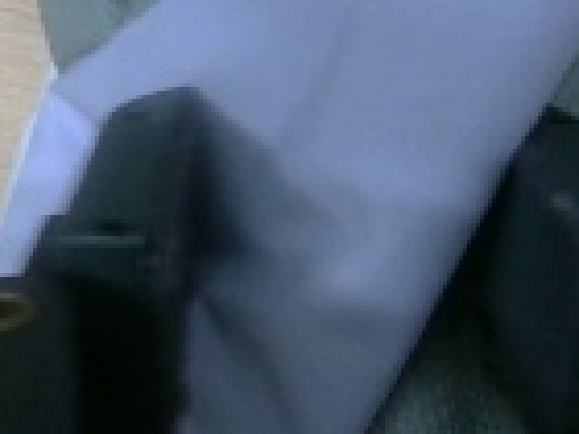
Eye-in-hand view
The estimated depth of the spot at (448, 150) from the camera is 9 cm.
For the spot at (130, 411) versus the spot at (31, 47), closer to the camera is the spot at (130, 411).
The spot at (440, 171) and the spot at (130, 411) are 4 cm apart.
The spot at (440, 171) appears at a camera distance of 9 cm.
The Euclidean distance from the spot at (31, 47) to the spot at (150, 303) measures 8 cm.
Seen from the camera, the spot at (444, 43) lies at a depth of 8 cm.
